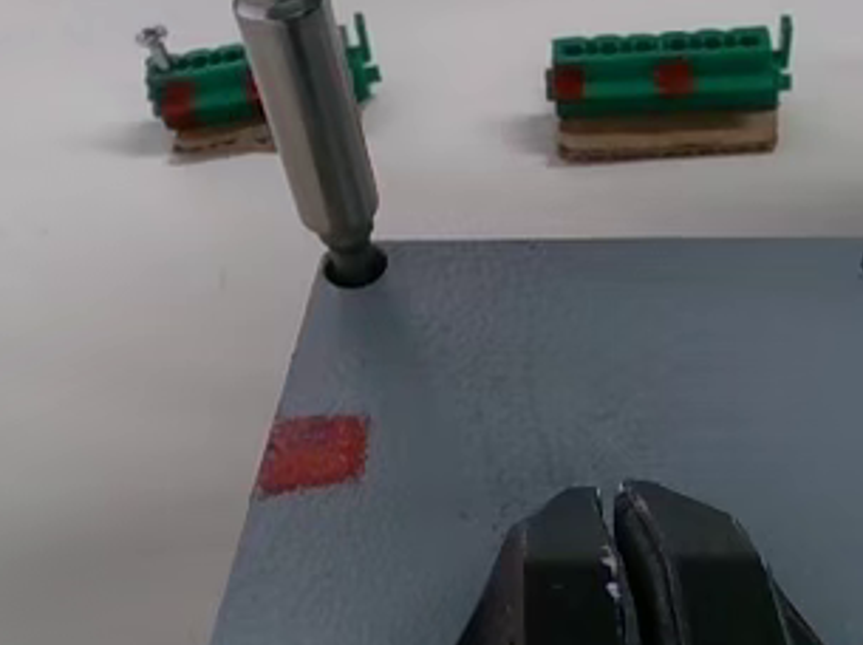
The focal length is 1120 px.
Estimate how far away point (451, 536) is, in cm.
10.4
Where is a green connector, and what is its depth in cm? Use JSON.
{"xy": [711, 69], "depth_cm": 22.0}
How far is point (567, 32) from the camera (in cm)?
25.8
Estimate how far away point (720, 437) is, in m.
0.109
